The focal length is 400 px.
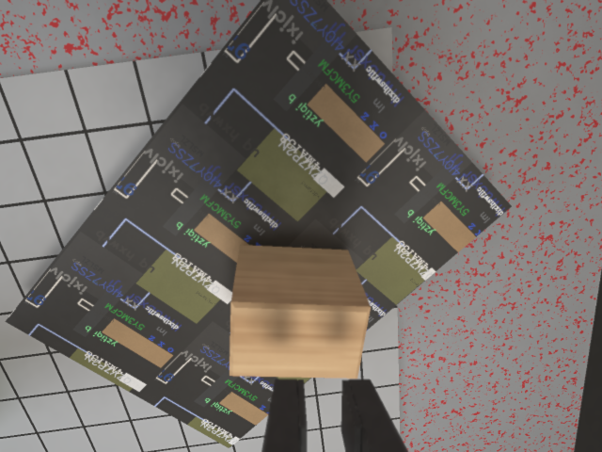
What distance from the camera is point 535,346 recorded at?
0.262 m

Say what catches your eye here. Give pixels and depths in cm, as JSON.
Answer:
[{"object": "block", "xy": [296, 314], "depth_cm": 14.4}, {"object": "book", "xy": [256, 177], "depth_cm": 17.4}]

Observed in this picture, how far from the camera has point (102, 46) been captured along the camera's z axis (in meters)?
0.176

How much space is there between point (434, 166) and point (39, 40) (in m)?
0.181

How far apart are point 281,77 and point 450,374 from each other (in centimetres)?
21.7

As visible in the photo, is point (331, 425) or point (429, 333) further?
point (331, 425)

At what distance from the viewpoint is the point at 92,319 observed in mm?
196

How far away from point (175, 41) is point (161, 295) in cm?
11.7

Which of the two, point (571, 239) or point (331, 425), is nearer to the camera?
point (571, 239)

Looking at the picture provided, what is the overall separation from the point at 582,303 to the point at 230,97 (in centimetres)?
24.3

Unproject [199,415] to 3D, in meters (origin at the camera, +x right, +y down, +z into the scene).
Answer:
(-0.057, 0.107, 0.226)

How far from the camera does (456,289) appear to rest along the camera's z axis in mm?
240

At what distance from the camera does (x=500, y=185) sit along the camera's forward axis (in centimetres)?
21.6

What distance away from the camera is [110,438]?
0.265m

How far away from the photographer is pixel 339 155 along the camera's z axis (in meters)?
0.173

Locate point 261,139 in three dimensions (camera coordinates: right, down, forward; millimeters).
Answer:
(-17, -36, 167)

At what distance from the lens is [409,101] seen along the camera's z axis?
0.543 feet
